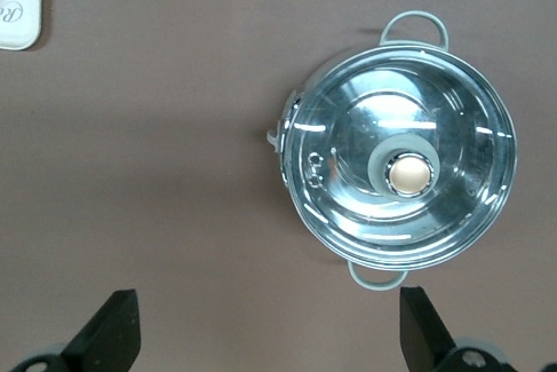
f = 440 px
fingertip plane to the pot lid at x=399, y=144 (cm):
26.3
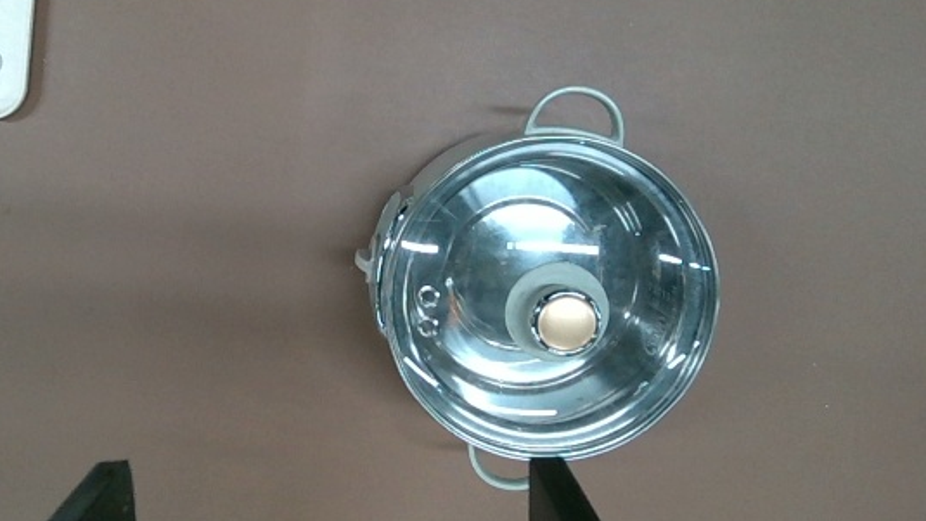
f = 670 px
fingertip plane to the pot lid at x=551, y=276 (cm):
28.2
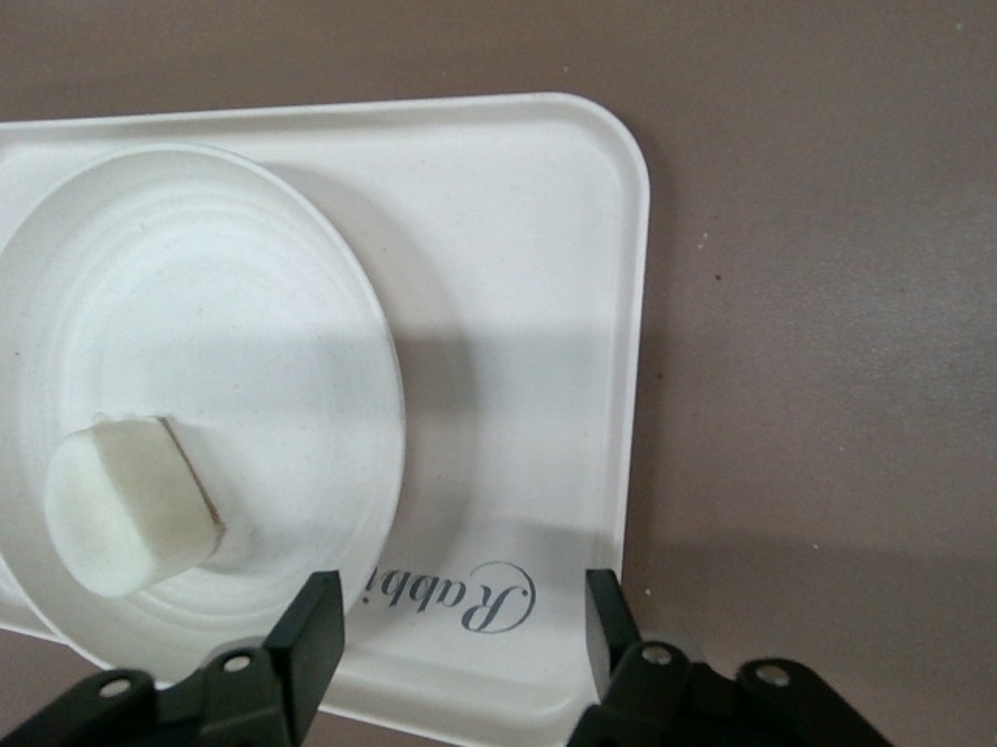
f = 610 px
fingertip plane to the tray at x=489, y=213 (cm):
5.7
